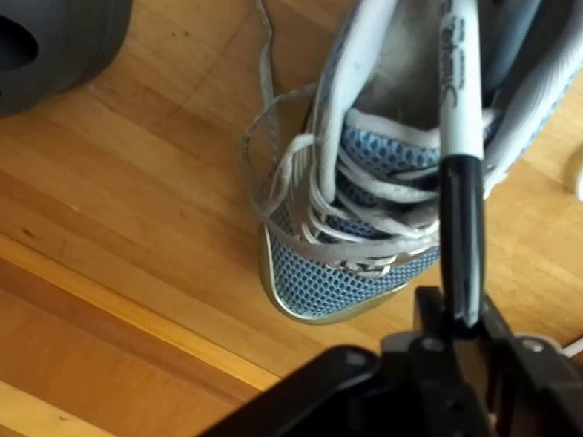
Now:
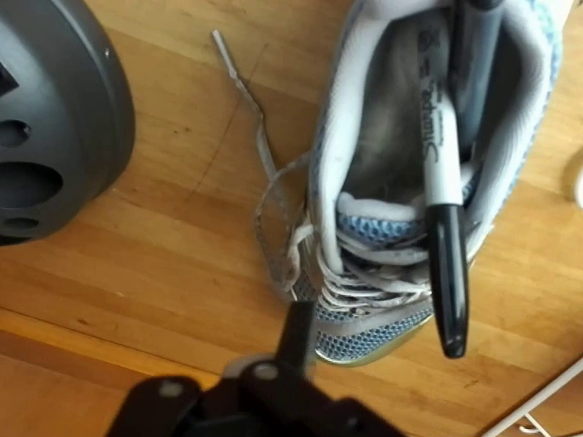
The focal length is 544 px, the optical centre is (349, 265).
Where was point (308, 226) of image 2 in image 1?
[310, 136]
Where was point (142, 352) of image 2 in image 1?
[86, 278]
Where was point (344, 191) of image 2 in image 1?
[355, 105]
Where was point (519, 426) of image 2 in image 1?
hidden
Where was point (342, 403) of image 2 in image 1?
on the gripper
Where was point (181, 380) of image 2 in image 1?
on the gripper
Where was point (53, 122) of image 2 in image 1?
out of view
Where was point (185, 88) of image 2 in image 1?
out of view
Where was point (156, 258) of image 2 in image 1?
[122, 175]
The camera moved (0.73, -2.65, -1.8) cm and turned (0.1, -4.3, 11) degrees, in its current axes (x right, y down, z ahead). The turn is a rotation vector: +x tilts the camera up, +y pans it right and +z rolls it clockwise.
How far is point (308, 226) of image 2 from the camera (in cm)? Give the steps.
Match in image 1: (310, 136)
Lens distortion: small
With the camera's turn undone = (310, 136) rotated by (-0.1, 4.3, -11) degrees = (327, 143)
Disparity in y = 143 - 226 = -83 px
Pixels from centre = 143 - 265 = -122 px
Depth = (focal length × move down - pixels from centre × move ahead) / disparity = (544 × (-2.65) - (-122) × (-1.8)) / (-83) = (-1441.6 - 219.6) / (-83) = -1661.2 / (-83) = 20.0 cm
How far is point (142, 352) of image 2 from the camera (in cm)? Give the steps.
Match in image 1: (86, 278)
Lens distortion: small
With the camera's turn undone = (86, 278) rotated by (-0.1, 4.3, -11) degrees = (142, 323)
Disparity in y = 323 - 352 = -29 px
Pixels from centre = 323 - 265 = 58 px
Depth = (focal length × move down - pixels from centre × move ahead) / disparity = (544 × (-2.65) - 58 × (-1.8)) / (-29) = (-1441.6 - (-104.4)) / (-29) = -1337.2 / (-29) = 46.1 cm
